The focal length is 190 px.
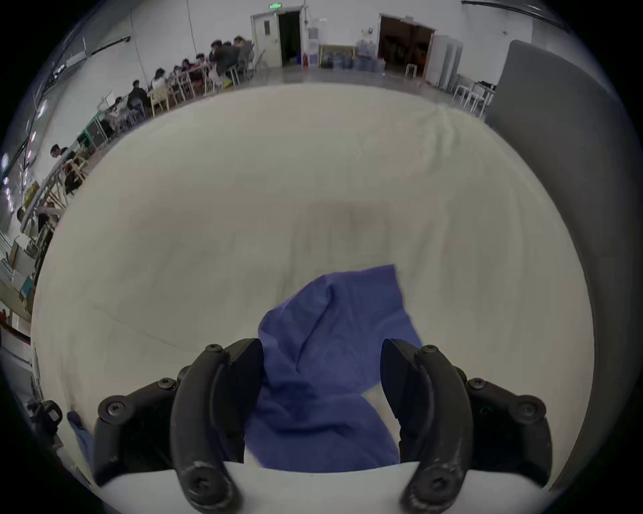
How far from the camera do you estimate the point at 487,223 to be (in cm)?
19.7
